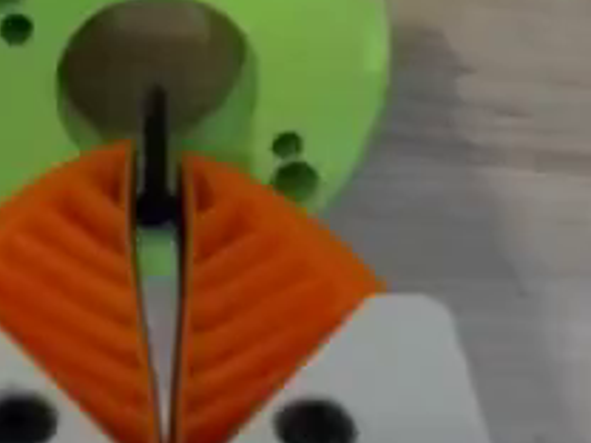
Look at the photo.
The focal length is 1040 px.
- Give me the range from the camera to the lime-green disc at (154, 32).
1: 0.449 metres 2: 0.205 metres
- 2
- Give me the range from the camera to point (510, 322).
1: 0.261 metres 2: 0.157 metres
- 1
- Give me the range from the camera to point (100, 254).
1: 0.121 metres 2: 0.170 metres
- 2
- Give me the range from the camera to point (521, 347).
1: 0.999 metres 2: 0.642 metres 3: 0.413 metres 4: 0.266 metres
- 4
- Give me the range from the camera to point (470, 140).
1: 0.232 metres 2: 0.398 metres
- 1
- Give me the range from the camera to point (495, 291).
1: 0.255 metres 2: 0.171 metres 3: 0.382 metres
- 1
